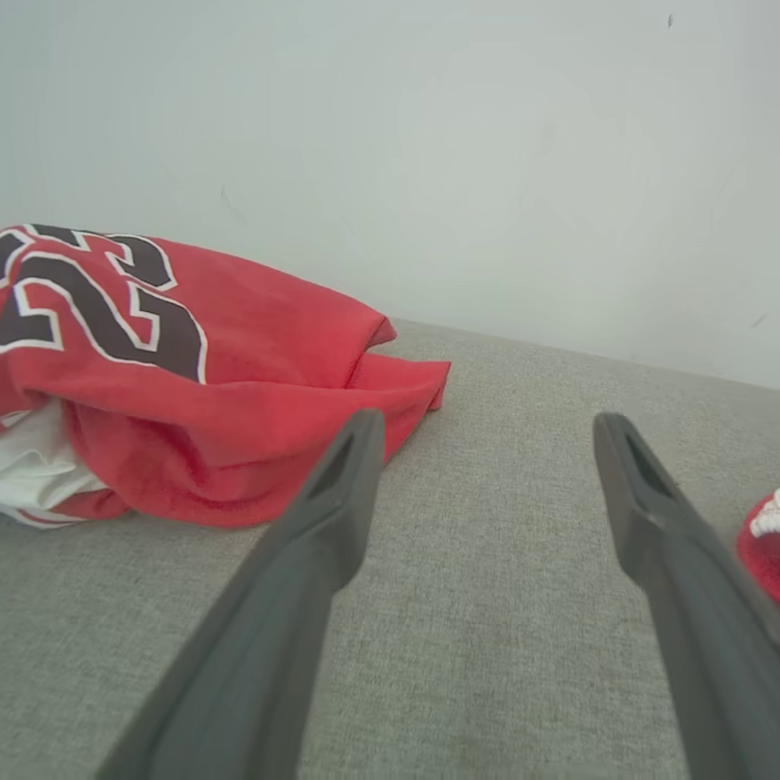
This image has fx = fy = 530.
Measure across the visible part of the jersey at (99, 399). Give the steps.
True span ~ 11.2 cm
Endpoints: (75, 230), (117, 516)
Span in the image = sqrt((117 - 75)**2 + (516 - 230)**2) = 289 px
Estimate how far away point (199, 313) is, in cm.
22.2
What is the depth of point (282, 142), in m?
0.517
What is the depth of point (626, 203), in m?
0.514
